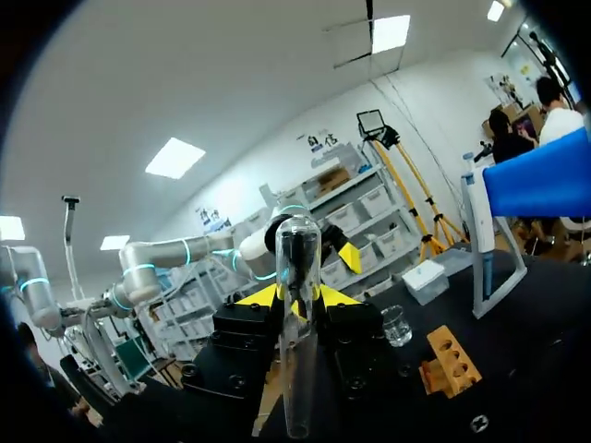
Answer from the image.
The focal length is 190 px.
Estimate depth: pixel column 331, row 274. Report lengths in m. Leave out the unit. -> 1.81
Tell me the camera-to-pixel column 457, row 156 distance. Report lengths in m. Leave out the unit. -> 1.90
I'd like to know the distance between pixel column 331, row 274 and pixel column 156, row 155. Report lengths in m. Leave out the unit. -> 2.28
